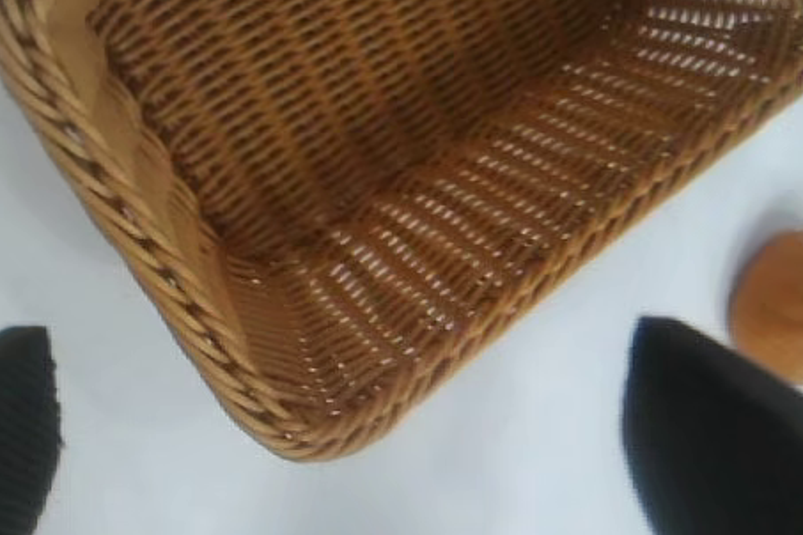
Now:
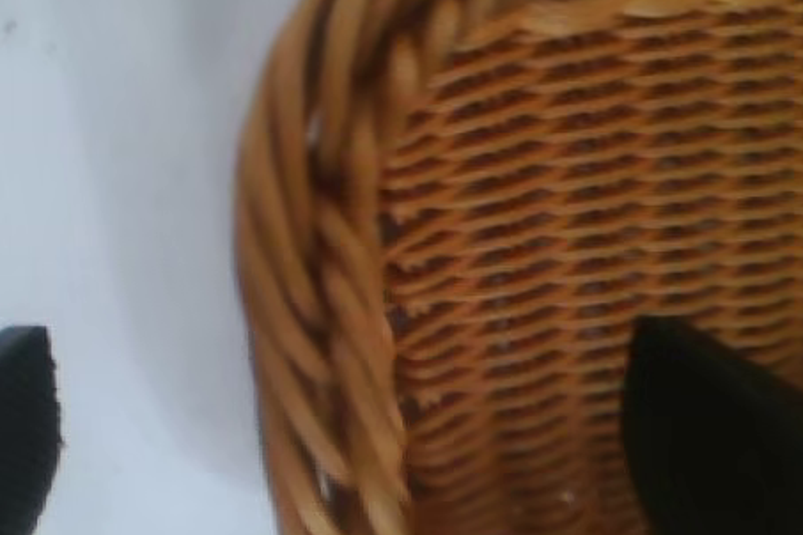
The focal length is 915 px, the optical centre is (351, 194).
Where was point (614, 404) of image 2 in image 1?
[322, 154]
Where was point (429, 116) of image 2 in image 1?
[131, 15]
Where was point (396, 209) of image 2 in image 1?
[135, 72]
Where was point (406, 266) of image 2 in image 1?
[154, 102]
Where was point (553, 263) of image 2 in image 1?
[242, 75]
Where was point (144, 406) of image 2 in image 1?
[42, 241]
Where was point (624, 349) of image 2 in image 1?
[311, 112]
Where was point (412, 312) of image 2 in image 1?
[170, 127]
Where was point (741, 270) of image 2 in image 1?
[365, 44]
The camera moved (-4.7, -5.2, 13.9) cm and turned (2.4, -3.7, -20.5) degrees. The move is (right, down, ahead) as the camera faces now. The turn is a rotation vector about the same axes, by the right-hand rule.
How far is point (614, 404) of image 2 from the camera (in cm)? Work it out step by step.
In image 1: (322, 154)
Lens distortion: small
Without the rotation = (322, 154) rotated by (-2.4, 3.7, 20.5) degrees = (389, 194)
Shift in x = 389 - 614 = -225 px
Pixels from centre = 389 - 351 = 38 px
Depth = (focal length * move right - pixels from centre * move ahead) / shift = (915 * (-4.7) - 38 * 13.9) / (-225) = (-4300.5 - 528.2) / (-225) = -4828.7 / (-225) = 21.5 cm
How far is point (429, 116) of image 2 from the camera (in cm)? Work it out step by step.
In image 1: (131, 15)
Lens distortion: small
Without the rotation = (131, 15) rotated by (-2.4, 3.7, 20.5) degrees = (261, 2)
Shift in x = 261 - 429 = -168 px
Pixels from centre = 261 - 351 = -90 px
Depth = (focal length * move right - pixels from centre * move ahead) / shift = (915 * (-4.7) - (-90) * 13.9) / (-168) = (-4300.5 - (-1251)) / (-168) = -3049.5 / (-168) = 18.2 cm
